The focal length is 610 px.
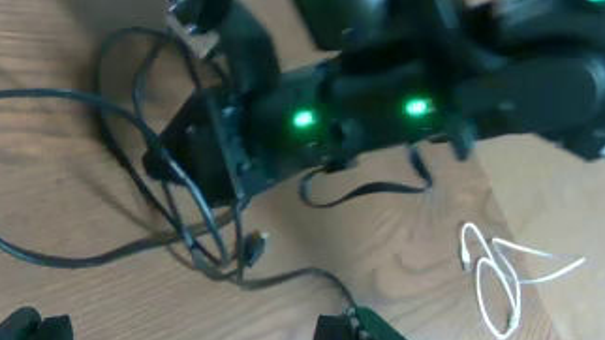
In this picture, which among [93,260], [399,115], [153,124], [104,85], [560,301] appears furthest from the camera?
[560,301]

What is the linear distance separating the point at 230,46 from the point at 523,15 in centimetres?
15.7

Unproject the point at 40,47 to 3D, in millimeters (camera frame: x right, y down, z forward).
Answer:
(-185, -86, 403)

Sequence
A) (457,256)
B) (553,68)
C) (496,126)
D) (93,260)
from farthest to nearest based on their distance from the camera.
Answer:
(457,256), (93,260), (496,126), (553,68)

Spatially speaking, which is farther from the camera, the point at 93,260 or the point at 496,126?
the point at 93,260

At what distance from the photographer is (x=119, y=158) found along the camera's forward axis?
43.0 centimetres

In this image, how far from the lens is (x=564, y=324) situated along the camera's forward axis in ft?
3.483

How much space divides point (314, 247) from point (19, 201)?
1.015ft

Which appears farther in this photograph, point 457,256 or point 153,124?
point 457,256

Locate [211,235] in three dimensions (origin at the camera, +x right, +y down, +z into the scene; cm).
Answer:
(-6.8, 4.8, 44.9)

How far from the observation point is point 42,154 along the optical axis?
0.378 m

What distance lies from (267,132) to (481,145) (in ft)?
2.619

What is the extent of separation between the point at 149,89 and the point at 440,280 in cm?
46.9

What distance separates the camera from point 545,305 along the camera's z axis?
42.21 inches

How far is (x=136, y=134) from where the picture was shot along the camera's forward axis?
453 mm

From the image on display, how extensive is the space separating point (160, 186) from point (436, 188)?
0.518m

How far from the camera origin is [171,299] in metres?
0.431

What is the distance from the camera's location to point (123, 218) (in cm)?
41.7

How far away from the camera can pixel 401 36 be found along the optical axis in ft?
0.935

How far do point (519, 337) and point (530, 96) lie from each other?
753mm

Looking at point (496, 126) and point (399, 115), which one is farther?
point (399, 115)

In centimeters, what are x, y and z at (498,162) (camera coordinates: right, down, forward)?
(31.1, -1.5, 106.0)

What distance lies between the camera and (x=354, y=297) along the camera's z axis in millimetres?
626
